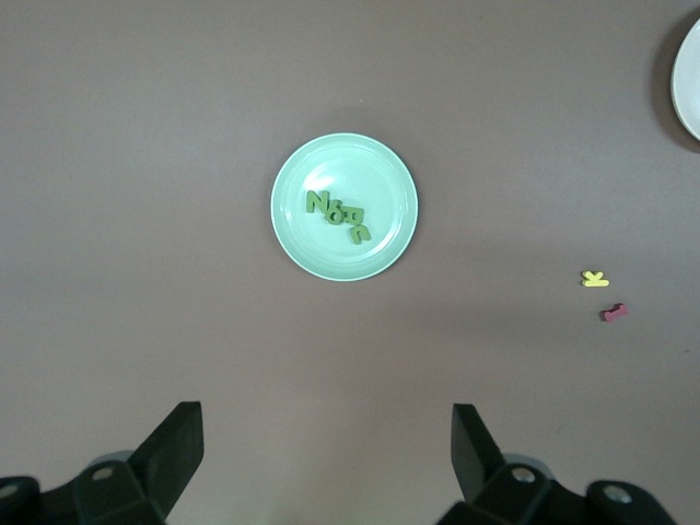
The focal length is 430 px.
Prompt: Give me the depth of pixel (x=359, y=307).
Response: 62.3 cm

Prompt: What's the camera depth reading for pixel (x=616, y=417)?
Response: 64.1 cm

Prompt: Any idea how far pixel (x=646, y=281) is from pixel (x=616, y=417)?
Response: 21.2 cm

Prompt: distance camera pixel (x=325, y=375)
Response: 64.3 cm

Prompt: please estimate depth for pixel (x=479, y=311)
Response: 61.9 cm

Prompt: How far is pixel (x=208, y=69) away from pixel (x=525, y=396)?
Response: 65.6 cm

